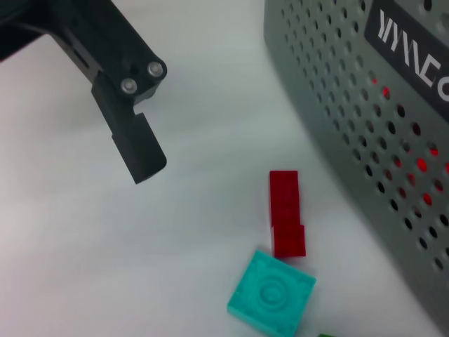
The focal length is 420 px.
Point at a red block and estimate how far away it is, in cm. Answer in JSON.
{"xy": [285, 213], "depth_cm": 22.1}
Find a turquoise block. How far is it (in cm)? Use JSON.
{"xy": [273, 293], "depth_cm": 19.8}
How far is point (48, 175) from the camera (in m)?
0.244
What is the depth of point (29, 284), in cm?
20.8
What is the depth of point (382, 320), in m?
0.201
